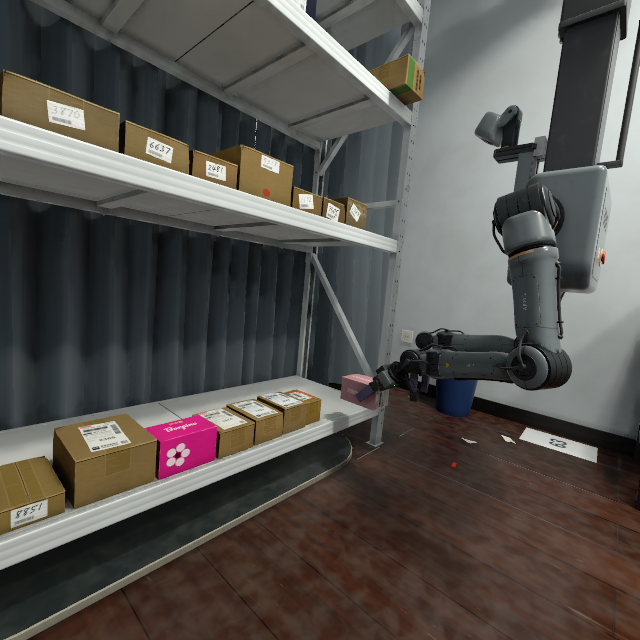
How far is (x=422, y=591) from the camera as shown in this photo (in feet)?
2.499

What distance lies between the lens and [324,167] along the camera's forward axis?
164.0 cm

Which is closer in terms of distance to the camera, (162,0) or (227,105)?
(162,0)

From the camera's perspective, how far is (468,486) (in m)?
1.204

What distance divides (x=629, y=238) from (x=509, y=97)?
3.243 ft

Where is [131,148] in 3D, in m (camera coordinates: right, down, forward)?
(-0.356, -0.324, 0.650)

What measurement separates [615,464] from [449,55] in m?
2.390

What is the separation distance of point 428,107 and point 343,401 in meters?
1.974

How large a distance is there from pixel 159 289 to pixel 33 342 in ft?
1.327

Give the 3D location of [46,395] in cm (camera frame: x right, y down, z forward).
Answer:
(-82.9, 22.9, 104.1)

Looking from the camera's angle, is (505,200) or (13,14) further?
(13,14)

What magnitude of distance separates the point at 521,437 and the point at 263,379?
1295mm

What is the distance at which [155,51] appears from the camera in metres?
1.057

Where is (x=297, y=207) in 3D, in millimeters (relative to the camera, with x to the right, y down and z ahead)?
(-64, -319, 974)

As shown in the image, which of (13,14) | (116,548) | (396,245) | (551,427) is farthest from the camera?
(551,427)

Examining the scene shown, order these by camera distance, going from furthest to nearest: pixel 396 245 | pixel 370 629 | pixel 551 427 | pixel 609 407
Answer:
pixel 551 427 → pixel 609 407 → pixel 396 245 → pixel 370 629

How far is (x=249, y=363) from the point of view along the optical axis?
61.86 inches

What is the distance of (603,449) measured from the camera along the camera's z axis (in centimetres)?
163.3

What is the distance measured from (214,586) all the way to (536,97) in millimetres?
2468

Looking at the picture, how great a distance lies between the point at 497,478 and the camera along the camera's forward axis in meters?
1.277

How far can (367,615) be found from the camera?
69.4 cm

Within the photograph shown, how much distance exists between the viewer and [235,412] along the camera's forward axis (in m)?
1.017

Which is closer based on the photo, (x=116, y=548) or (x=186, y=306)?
(x=116, y=548)
